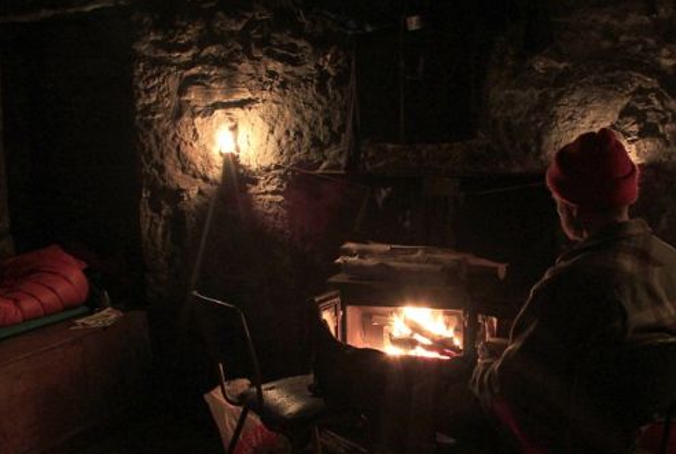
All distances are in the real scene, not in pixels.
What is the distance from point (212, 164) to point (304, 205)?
79cm

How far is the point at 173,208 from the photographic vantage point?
571 centimetres

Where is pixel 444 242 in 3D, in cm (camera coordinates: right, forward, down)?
(69, 491, 10)

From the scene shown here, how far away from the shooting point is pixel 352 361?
3.68 m

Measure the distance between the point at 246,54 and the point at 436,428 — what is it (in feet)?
9.32

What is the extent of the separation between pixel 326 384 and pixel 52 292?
2.46m

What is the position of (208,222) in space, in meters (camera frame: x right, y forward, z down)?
(-0.95, 5.58, -0.03)

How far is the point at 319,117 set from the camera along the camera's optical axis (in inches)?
204

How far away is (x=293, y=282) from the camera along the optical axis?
5.42 m

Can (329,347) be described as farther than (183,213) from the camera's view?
No

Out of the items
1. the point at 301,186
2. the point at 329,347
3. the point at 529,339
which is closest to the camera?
the point at 529,339

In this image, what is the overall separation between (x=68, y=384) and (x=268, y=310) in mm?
1448

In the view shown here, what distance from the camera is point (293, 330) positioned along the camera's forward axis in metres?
5.44

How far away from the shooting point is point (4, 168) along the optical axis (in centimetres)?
627

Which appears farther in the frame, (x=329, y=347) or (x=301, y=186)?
(x=301, y=186)

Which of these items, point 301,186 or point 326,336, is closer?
point 326,336

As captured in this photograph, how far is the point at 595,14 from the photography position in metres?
4.54

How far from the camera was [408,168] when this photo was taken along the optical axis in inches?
196

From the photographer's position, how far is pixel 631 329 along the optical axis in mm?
2746

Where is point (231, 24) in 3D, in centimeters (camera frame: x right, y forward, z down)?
(-74, 541, -140)

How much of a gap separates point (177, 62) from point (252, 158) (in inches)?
35.0

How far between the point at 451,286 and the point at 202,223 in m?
2.17

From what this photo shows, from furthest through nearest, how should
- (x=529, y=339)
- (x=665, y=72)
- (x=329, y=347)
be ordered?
(x=665, y=72) → (x=329, y=347) → (x=529, y=339)
